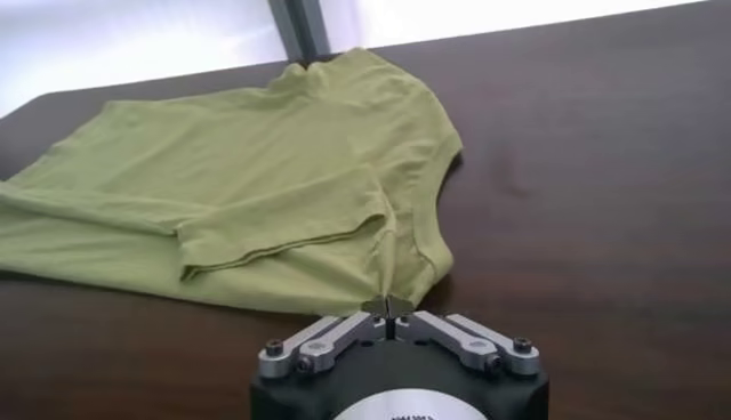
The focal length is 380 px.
the spot at pixel [599, 373] distance from lens	199 mm
the spot at pixel [150, 188] z-depth	435 mm
3D distance between the spot at pixel [599, 373] and the spot at pixel [507, 240]	103 mm
more distant of the spot at pixel [430, 207] / the spot at pixel [315, 155]	the spot at pixel [315, 155]
the spot at pixel [545, 282] camera range	244 mm
distant one of the spot at pixel [507, 240], the spot at pixel [94, 184]	the spot at pixel [94, 184]
